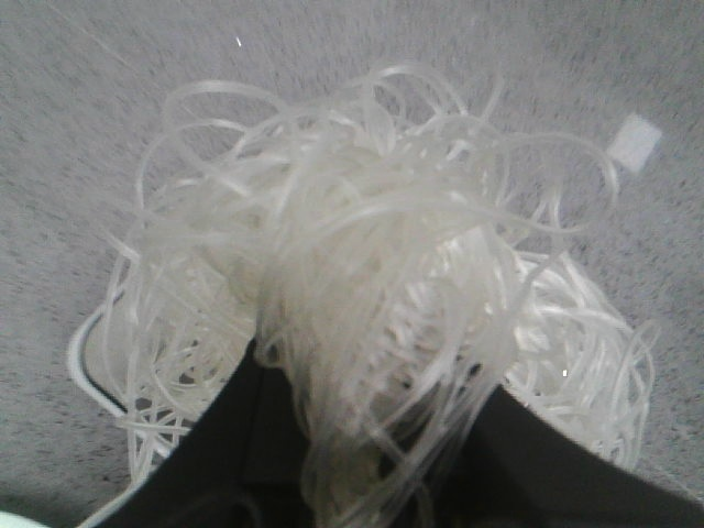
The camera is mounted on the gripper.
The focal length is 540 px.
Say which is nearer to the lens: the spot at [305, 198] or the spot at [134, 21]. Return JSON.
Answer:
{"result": "spot at [305, 198]"}
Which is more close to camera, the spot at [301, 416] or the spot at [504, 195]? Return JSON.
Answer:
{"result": "spot at [301, 416]"}
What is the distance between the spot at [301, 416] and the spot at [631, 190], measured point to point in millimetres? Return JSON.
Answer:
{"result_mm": 319}
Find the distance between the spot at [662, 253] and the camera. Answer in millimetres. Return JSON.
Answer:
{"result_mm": 331}
